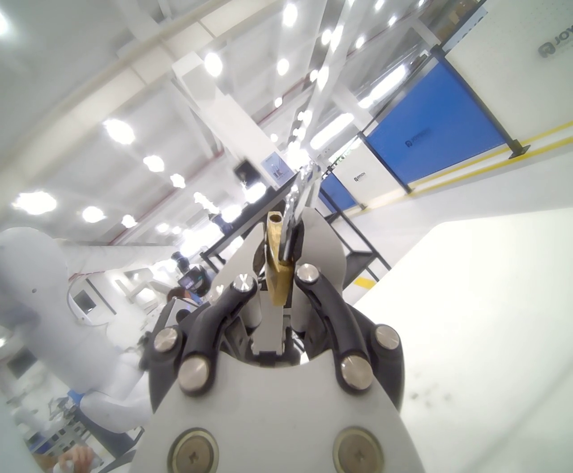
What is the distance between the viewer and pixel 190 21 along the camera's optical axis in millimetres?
2092

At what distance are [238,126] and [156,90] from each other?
1.144m

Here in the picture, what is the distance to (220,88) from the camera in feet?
9.882

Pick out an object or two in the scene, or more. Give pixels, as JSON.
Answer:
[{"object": "silver shackle", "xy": [301, 192]}]

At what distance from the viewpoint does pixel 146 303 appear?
4926 millimetres

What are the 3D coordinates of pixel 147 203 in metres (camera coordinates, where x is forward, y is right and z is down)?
(4.320, -2.685, -0.530)

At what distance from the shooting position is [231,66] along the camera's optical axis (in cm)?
285.1

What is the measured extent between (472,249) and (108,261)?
5.632 meters

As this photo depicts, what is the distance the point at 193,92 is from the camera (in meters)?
2.264

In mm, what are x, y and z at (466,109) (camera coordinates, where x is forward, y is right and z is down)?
(1852, 1727, -1114)

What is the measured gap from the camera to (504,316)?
0.935 ft

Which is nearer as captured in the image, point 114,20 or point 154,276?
point 114,20

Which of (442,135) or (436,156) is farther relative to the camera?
(436,156)

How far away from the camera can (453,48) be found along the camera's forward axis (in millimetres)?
1590

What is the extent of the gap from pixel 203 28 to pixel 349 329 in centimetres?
306.1

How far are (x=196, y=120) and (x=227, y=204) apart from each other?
2.500 meters

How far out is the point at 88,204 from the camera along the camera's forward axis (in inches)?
129.76

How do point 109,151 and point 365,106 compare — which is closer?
point 109,151
